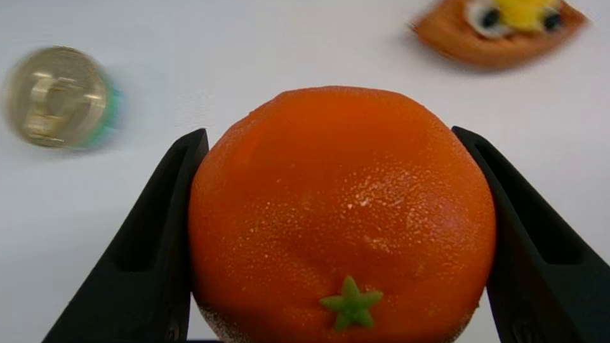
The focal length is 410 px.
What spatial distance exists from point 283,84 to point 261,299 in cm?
23.7

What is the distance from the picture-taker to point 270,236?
0.073 meters

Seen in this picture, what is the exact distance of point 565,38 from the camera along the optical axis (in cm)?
26.7

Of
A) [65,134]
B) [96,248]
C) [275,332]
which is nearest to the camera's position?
[275,332]

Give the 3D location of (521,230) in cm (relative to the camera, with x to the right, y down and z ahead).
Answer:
(4.4, 1.2, 8.3)

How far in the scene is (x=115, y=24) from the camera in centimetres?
29.7

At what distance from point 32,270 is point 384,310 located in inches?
11.49

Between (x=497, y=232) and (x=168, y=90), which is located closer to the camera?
(x=497, y=232)

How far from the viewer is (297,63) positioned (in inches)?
11.68

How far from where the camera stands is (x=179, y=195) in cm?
9.2

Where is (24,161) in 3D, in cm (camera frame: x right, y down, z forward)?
(-19.9, -0.7, 28.6)

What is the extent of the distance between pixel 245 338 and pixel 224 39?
0.257m

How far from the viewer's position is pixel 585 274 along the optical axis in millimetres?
74

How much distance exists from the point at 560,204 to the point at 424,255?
0.273 metres

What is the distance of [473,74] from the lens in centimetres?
29.9

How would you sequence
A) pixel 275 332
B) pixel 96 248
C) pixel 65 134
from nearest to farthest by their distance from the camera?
pixel 275 332 → pixel 65 134 → pixel 96 248

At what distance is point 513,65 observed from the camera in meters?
0.284

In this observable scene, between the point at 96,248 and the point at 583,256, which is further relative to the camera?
the point at 96,248

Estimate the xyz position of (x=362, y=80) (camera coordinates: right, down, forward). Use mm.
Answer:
(42, -67, 297)

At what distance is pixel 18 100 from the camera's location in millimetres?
255

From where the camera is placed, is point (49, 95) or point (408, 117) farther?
point (49, 95)

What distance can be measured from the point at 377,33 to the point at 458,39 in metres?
0.060

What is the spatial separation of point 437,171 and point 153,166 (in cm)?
24.8
